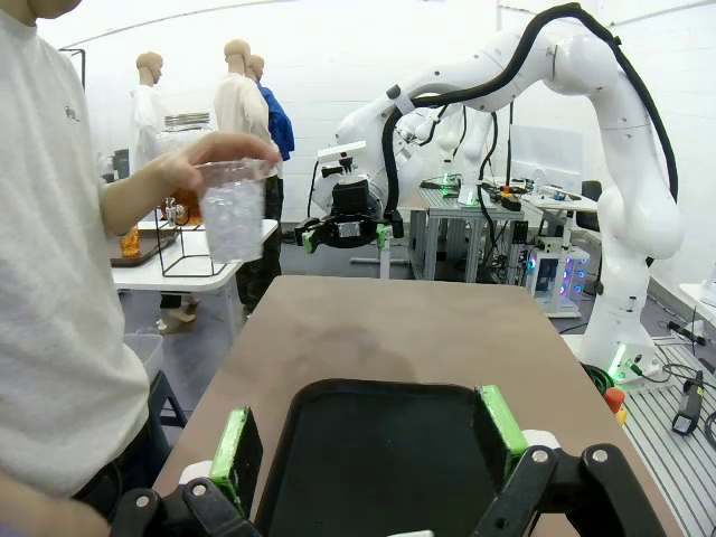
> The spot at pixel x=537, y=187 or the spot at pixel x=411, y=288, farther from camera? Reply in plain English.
The spot at pixel x=537, y=187 is more distant.
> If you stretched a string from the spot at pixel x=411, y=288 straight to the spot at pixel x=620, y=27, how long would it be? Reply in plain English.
3.72 metres
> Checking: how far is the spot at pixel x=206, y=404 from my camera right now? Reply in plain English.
Depth: 0.51 metres.
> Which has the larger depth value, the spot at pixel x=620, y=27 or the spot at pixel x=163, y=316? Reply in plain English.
My answer is the spot at pixel x=620, y=27.
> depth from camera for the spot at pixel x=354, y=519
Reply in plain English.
The camera is 0.35 metres from the spot at pixel x=354, y=519.
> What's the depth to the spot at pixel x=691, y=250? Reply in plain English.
Estimated at 2.23 metres.
